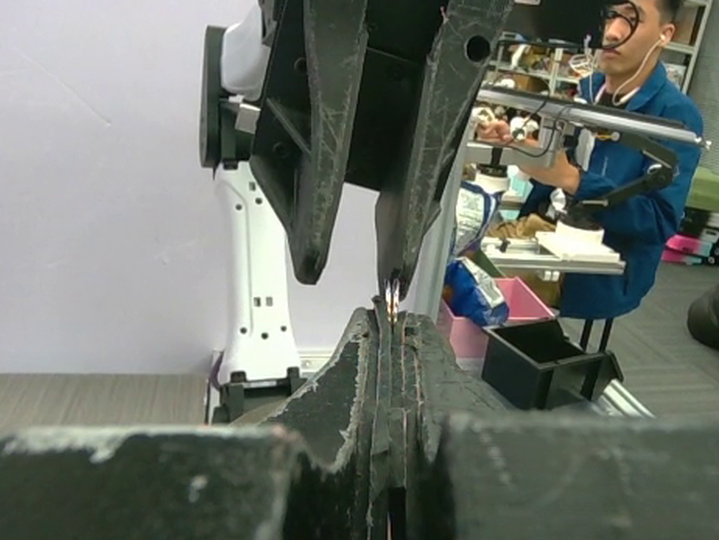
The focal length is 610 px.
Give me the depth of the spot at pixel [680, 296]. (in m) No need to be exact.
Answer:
3.74 m
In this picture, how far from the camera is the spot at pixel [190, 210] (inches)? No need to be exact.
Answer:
31 in
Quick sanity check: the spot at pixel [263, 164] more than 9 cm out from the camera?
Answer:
yes
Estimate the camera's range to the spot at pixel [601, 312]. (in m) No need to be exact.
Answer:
1.55 m
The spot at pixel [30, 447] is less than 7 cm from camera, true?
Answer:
yes
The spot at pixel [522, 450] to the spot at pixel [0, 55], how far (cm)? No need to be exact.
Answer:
80 cm
